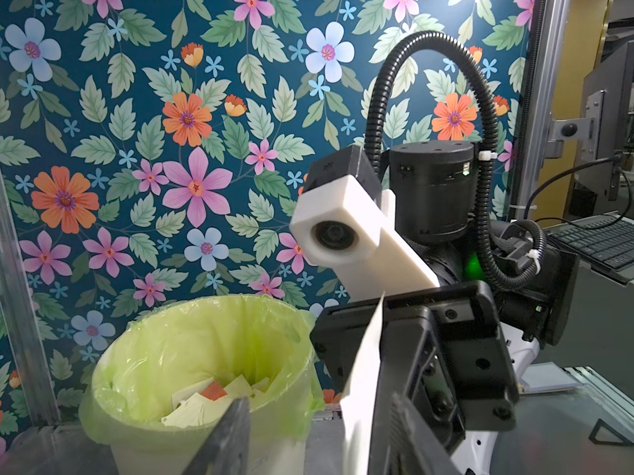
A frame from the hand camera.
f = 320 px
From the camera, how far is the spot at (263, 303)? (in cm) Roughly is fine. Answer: around 52 centimetres
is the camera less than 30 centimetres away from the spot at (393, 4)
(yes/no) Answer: no
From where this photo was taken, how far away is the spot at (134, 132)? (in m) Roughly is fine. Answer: around 0.59 metres
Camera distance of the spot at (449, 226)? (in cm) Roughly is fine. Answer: around 21 centimetres
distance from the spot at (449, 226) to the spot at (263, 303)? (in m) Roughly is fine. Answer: around 0.37 metres
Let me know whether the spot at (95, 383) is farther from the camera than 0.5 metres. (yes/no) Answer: no
